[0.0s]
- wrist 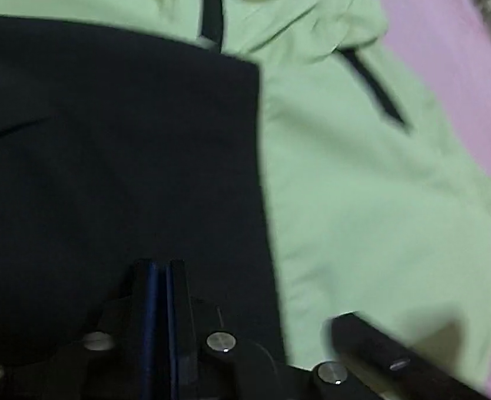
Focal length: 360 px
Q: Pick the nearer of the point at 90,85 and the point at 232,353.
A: point at 232,353
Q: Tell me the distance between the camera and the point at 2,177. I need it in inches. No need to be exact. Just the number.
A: 4
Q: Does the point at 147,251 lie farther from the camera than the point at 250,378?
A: Yes
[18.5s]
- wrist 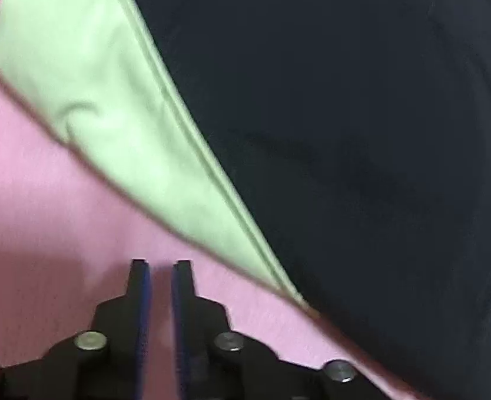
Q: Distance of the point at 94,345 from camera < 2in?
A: No
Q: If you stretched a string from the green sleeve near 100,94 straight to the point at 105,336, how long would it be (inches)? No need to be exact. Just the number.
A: 4
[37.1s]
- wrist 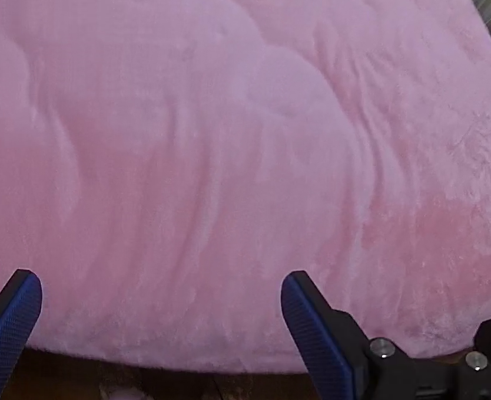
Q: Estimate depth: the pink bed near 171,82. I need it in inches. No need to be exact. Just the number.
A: 20
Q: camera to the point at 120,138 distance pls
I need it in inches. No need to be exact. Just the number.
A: 19
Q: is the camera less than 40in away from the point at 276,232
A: Yes
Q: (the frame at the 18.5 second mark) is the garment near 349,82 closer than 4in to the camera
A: No
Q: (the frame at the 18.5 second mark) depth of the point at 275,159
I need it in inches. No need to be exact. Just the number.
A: 6
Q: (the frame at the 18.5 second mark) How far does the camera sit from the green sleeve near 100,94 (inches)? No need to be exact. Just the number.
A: 6
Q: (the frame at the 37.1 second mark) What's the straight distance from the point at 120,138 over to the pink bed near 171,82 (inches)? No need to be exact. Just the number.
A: 5
